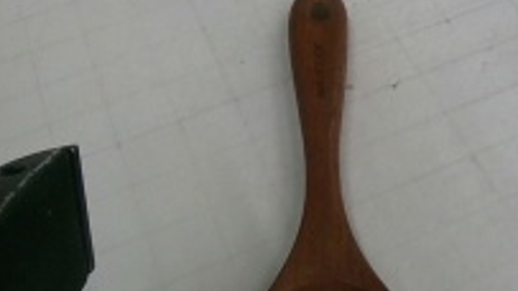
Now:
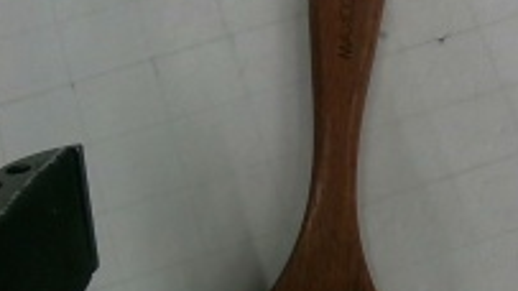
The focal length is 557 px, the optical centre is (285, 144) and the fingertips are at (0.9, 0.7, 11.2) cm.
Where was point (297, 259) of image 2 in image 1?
[300, 241]
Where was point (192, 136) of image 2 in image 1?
[211, 172]
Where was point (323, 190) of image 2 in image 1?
[313, 186]
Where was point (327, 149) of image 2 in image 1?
[315, 159]
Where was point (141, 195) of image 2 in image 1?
[173, 218]
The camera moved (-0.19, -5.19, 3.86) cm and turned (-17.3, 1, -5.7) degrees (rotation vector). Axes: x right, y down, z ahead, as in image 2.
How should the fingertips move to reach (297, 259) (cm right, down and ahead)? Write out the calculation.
Same point in image 1: (300, 241)
Lens distortion: small
Without the rotation = (300, 241) rotated by (17.3, -1, 5.7) degrees = (289, 72)
Shift in y = 72 - 259 = -187 px
Pixels from centre = 72 - 144 = -72 px
Depth = (focal length * move down - pixels from centre * move ahead) / shift = (557 * (-5.19) - (-72) * 3.86) / (-187) = (-2890.83 - (-277.92)) / (-187) = -2612.91 / (-187) = 14.0 cm
Right of the camera = (x - centre x) * depth / focal length = (297 - 285) * 14.0 / 557 = 0.3 cm
Down from the camera = (y - centre y) * depth / focal length = (259 - 144) * 14.0 / 557 = 2.9 cm
Offset = (right, down, depth) - fingertips = (0.3, 2.9, 14.0) - (0.9, 0.7, 11.2) = (-0.6, 2.2, 2.8) cm
Between the fingers? no
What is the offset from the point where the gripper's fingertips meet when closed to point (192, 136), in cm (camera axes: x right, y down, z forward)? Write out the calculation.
Same point in image 1: (211, 172)
Lens distortion: small
Without the rotation = (211, 172) rotated by (17.3, -1, 5.7) degrees = (205, -8)
Shift in y = -8 - 136 = -144 px
Pixels from centre = -8 - 144 = -152 px
Depth = (focal length * move down - pixels from centre * move ahead) / shift = (557 * (-5.19) - (-152) * 3.86) / (-144) = (-2890.83 - (-586.72)) / (-144) = -2304.11 / (-144) = 16.0 cm
Right of the camera = (x - centre x) * depth / focal length = (192 - 285) * 16.0 / 557 = -2.7 cm
Down from the camera = (y - centre y) * depth / focal length = (136 - 144) * 16.0 / 557 = -0.2 cm
Offset = (right, down, depth) - fingertips = (-2.7, -0.2, 16.0) - (0.9, 0.7, 11.2) = (-3.6, -0.9, 4.8) cm
Between the fingers? no
